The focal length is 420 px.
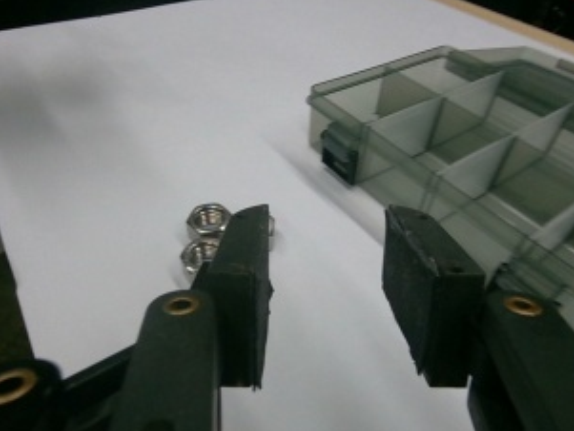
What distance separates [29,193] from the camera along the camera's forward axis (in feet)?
0.769

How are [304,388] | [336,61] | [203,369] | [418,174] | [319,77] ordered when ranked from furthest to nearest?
1. [336,61]
2. [319,77]
3. [418,174]
4. [304,388]
5. [203,369]

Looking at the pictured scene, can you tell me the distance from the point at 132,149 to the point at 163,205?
0.058 m

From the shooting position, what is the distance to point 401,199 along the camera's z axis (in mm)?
221

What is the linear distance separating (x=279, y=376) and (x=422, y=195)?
0.357ft

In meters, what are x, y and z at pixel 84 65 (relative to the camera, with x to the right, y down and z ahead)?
(-0.168, -0.125, 0.345)

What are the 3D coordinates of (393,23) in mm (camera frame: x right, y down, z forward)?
(115, -206, 440)

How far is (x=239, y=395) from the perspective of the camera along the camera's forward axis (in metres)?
0.160

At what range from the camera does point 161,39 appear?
388mm

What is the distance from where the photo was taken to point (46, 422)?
2.16 inches

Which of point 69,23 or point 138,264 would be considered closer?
point 138,264

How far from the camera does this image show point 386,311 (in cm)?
18.8

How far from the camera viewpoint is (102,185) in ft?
0.790

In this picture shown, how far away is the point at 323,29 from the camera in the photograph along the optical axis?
42.0cm

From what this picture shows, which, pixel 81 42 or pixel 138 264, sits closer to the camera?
pixel 138 264

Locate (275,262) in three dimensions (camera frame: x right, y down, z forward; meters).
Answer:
(-0.006, 0.023, 0.207)

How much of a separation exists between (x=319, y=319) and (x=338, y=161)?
0.098 metres

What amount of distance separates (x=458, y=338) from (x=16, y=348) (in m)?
0.281

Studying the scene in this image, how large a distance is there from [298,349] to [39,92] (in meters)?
0.278

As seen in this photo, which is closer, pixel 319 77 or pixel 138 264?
pixel 138 264

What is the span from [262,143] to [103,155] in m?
0.100

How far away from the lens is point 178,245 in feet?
0.694

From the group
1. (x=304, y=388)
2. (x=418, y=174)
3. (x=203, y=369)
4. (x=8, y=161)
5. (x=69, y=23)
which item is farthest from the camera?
(x=69, y=23)
